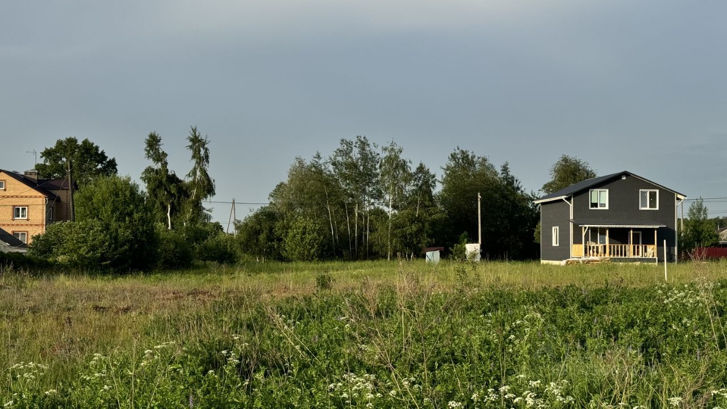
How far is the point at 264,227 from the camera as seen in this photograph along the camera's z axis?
4450cm

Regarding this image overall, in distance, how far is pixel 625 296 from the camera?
1035 cm

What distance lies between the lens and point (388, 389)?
4.63 m

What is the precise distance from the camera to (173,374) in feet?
17.3

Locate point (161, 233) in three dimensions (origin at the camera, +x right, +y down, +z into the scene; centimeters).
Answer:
(-1055, 149, 3125)

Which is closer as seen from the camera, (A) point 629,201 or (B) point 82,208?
(B) point 82,208

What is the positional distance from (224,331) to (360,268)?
20260mm

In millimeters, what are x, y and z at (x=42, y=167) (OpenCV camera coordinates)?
(-34467, -3999, 64500)

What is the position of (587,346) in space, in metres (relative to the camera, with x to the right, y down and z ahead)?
(2.26, 1.43, 6.05)

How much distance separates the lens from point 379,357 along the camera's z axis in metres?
5.16

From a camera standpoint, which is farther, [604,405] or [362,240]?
[362,240]

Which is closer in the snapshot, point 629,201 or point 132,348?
point 132,348

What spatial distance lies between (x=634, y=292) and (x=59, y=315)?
10.5 meters

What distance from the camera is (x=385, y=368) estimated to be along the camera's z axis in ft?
17.4

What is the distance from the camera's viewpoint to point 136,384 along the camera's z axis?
523 cm

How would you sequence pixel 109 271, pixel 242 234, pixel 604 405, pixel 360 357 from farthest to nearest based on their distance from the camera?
pixel 242 234, pixel 109 271, pixel 360 357, pixel 604 405

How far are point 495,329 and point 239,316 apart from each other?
4053 mm

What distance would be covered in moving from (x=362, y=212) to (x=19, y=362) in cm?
4238

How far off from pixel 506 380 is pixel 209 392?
251cm

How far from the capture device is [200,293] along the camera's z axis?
1366cm

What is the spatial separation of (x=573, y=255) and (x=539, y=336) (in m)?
31.6

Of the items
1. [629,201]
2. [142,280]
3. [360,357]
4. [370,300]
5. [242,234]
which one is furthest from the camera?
[242,234]

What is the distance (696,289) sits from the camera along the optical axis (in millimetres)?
10055
